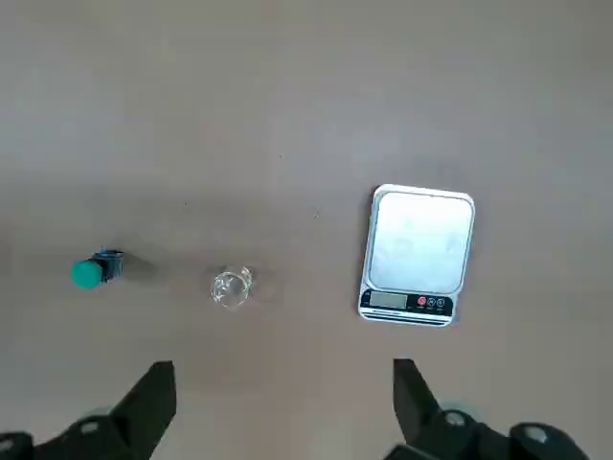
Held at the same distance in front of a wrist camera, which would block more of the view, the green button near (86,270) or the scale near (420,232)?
The scale.
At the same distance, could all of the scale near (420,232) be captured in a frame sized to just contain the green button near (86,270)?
No.
